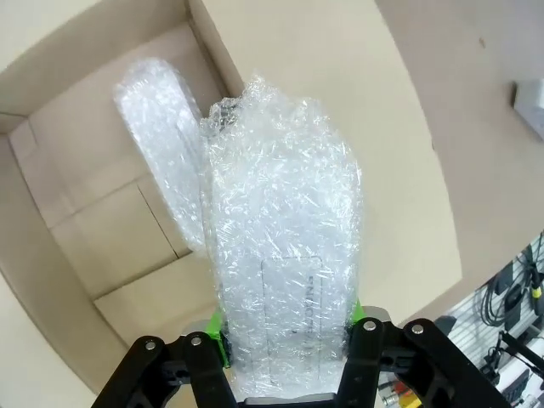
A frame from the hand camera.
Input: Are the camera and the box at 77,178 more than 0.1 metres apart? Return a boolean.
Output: True
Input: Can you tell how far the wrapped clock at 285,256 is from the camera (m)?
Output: About 0.100 metres.
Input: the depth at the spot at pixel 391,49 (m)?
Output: About 0.196 metres.
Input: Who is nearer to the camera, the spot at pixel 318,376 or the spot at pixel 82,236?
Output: The spot at pixel 318,376.
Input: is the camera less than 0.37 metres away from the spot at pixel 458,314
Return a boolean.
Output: False
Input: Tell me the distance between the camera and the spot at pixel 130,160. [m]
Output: About 0.283 metres.
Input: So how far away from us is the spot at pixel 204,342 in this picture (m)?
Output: About 0.099 metres.
